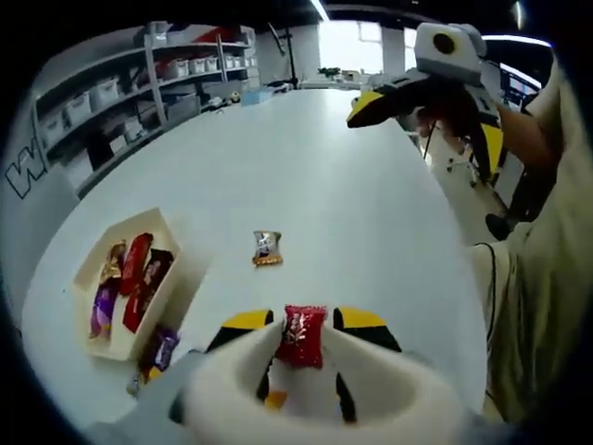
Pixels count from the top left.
Depth to point [319, 154], please. Use centimeters. Answer in JSON.
Answer: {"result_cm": 33.8}
how far away is point [307, 323] from point [297, 83]
Use centimeters. Answer in JSON.
Answer: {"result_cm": 213.1}
Depth reading at point [297, 83], in centimeters? Answer in JSON.
Answer: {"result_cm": 163.7}
camera to point [188, 239] distance pls
Use centimeters. Answer in JSON.
Answer: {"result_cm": 20.8}
